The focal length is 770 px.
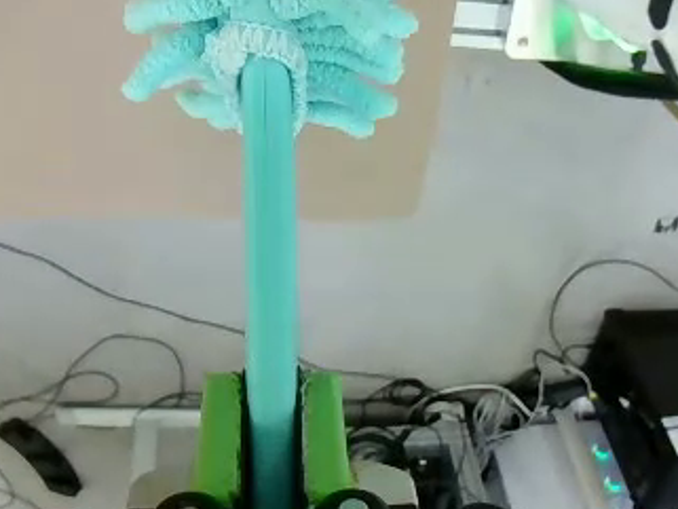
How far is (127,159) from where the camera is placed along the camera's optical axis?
51.1 centimetres

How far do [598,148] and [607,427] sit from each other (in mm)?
702

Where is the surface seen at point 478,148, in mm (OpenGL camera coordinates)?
(291, 215, -1562)

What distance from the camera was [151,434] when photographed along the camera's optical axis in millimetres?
1935

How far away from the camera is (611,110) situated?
1.542 metres

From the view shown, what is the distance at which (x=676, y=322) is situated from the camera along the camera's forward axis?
75.15 inches

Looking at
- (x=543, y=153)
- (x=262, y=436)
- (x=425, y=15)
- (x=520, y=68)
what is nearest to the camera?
(x=262, y=436)

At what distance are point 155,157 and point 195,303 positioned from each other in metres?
1.278

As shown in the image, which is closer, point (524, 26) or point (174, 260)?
point (524, 26)

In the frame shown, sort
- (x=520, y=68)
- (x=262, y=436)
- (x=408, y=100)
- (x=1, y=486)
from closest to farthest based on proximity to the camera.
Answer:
(x=262, y=436)
(x=408, y=100)
(x=520, y=68)
(x=1, y=486)

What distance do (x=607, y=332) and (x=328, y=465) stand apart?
1919 mm

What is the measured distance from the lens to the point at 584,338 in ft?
6.432

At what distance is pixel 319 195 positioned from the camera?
0.552m

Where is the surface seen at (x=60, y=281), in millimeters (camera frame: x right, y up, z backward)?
(-636, -69, -1680)

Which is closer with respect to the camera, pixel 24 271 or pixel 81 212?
pixel 81 212

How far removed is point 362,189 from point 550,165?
1151mm

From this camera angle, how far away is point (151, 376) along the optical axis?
190.3 centimetres

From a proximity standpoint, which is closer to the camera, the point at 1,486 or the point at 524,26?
the point at 524,26

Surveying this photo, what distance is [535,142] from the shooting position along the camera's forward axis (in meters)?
1.569

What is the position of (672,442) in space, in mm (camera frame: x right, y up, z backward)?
(737, -416, -1549)

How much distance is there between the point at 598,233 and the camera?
5.712 feet

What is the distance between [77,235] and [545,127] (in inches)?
40.51

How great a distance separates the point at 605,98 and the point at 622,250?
0.428 metres
